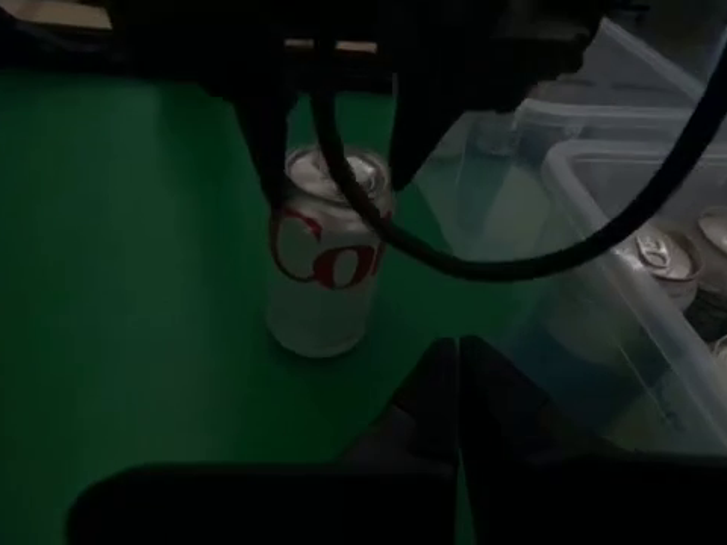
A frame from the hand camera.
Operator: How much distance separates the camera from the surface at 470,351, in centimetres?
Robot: 9.5 cm
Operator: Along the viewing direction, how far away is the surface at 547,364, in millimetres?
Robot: 283 mm
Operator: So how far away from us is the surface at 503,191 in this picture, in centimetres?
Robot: 33.7 cm
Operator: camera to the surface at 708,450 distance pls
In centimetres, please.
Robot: 15.4 cm
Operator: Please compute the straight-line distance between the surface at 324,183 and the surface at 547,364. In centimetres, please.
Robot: 16.4 cm
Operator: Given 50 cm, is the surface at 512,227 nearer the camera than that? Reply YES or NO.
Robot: YES
